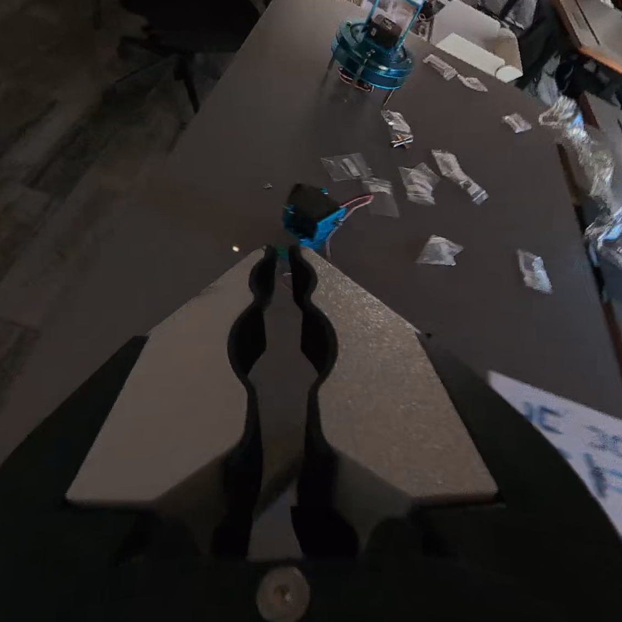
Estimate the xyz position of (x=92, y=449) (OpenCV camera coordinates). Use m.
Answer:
(-0.035, 0.022, 0.071)

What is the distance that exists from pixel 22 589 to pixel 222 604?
26 mm

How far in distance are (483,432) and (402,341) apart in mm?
25

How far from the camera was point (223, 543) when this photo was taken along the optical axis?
288 mm

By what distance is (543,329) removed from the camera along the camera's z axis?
0.54m

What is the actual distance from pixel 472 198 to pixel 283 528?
0.51 m

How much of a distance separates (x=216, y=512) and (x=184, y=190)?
413 mm

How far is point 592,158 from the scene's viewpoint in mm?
835

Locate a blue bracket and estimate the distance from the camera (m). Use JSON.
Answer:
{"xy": [328, 224], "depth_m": 0.418}

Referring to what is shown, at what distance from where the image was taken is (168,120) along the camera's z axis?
1993mm

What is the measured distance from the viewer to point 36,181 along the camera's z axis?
1570 millimetres

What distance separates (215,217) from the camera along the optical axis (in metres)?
0.44

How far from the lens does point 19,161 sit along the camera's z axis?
1.59 meters

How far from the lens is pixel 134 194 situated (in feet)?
5.60

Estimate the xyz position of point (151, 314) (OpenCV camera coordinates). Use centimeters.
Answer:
(-13.2, 0.0, 35.9)
